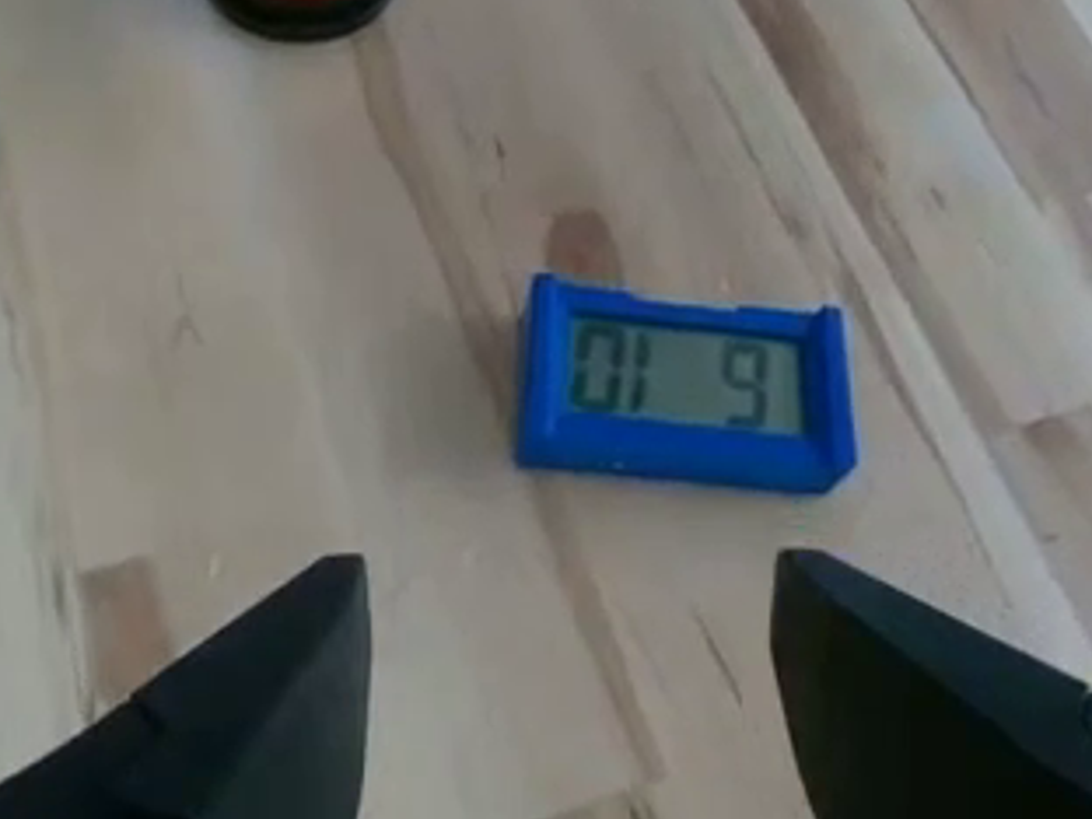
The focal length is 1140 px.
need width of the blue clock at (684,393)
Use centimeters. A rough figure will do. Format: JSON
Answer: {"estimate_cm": 3}
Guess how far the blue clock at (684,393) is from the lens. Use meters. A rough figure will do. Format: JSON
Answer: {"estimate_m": 0.21}
